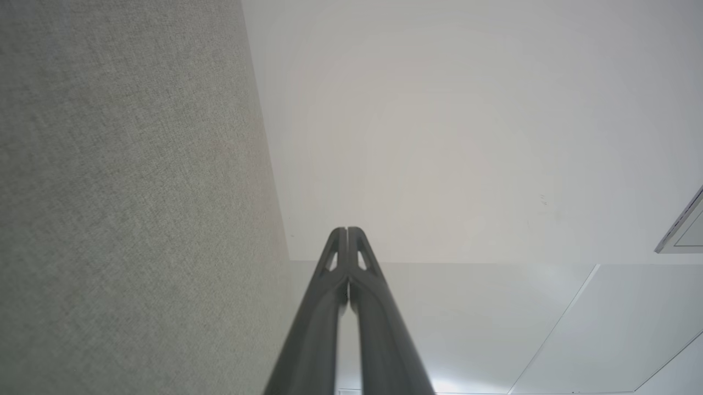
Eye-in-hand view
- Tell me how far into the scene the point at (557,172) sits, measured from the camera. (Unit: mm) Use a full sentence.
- The point at (557,172) has a depth from the camera of 573mm.
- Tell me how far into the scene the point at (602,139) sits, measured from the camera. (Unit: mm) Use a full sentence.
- The point at (602,139) has a depth from the camera of 531mm.
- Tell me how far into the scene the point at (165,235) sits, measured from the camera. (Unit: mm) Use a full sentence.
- The point at (165,235) has a depth from the camera of 181mm.
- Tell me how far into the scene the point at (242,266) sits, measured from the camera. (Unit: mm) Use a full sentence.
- The point at (242,266) has a depth from the camera of 301mm.
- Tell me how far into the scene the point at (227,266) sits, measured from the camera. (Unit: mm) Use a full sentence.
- The point at (227,266) has a depth from the camera of 265mm.
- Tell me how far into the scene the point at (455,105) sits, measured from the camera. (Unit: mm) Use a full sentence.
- The point at (455,105) has a depth from the camera of 527mm.
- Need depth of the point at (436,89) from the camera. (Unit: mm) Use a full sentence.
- The point at (436,89) sits 518mm from the camera.
